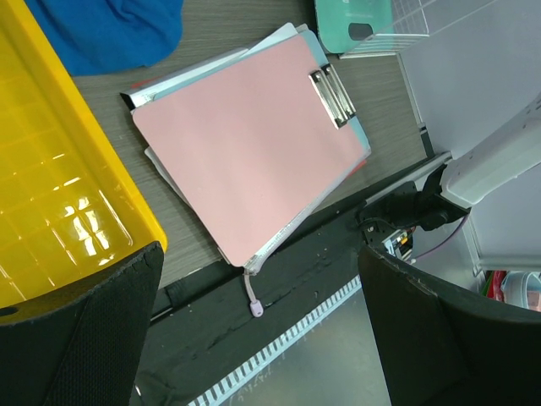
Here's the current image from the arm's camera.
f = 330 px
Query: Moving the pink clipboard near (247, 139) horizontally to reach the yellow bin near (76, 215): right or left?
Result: Left
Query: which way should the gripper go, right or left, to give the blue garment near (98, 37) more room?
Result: Right
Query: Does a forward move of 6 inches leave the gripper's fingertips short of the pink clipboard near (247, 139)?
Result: Yep
